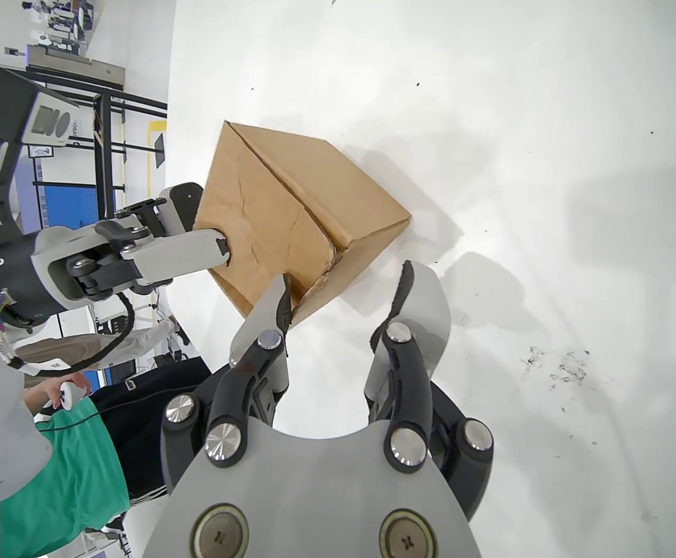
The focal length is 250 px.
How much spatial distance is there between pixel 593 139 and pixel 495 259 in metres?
0.064

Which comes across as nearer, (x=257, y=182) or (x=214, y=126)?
(x=257, y=182)

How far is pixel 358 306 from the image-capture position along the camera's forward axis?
0.636 feet

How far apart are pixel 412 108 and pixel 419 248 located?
0.274ft

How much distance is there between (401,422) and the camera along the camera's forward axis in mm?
63

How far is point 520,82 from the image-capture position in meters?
0.108

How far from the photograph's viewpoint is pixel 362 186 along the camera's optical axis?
0.145 meters

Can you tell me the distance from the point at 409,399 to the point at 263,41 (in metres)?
0.315

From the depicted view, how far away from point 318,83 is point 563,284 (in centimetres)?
20.9

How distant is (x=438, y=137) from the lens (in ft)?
0.455

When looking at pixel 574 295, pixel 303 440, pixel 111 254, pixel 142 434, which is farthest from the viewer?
pixel 142 434

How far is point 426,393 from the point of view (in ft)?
0.227

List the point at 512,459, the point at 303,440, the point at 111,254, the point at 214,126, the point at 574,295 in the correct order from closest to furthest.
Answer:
the point at 303,440 < the point at 574,295 < the point at 512,459 < the point at 111,254 < the point at 214,126

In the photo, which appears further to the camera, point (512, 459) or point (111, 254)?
point (111, 254)

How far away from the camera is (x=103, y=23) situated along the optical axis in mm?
2846

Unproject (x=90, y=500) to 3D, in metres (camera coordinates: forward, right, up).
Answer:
(0.576, -0.592, -0.566)

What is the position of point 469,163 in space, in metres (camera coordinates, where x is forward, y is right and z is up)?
(0.129, 0.075, 0.058)

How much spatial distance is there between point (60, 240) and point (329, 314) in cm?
18.4

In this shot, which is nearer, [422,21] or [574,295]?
[574,295]

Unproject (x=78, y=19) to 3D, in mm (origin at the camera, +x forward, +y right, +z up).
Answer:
(2766, -3165, 3259)

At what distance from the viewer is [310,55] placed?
0.638ft

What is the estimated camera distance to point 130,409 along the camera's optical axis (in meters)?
0.726

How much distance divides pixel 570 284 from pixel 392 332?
9.0 centimetres
